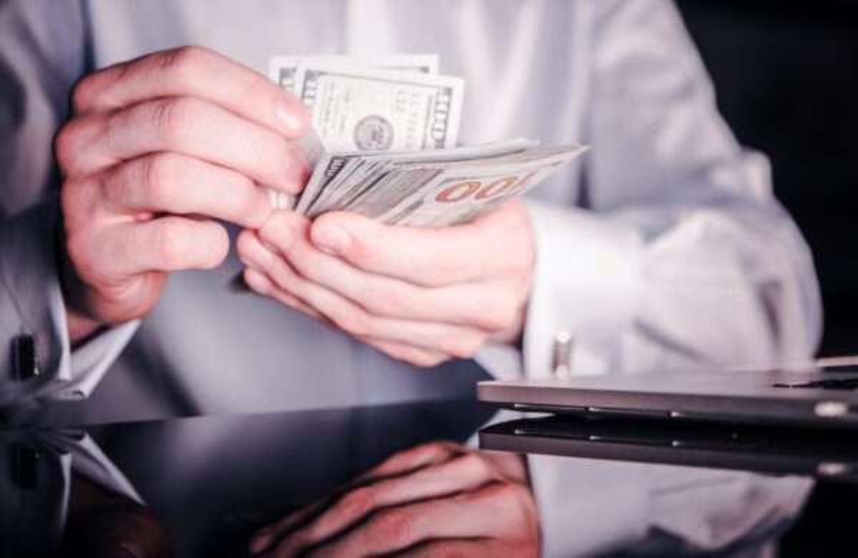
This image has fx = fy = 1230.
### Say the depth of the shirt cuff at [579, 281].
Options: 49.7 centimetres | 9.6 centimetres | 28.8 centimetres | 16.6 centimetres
49.7 centimetres

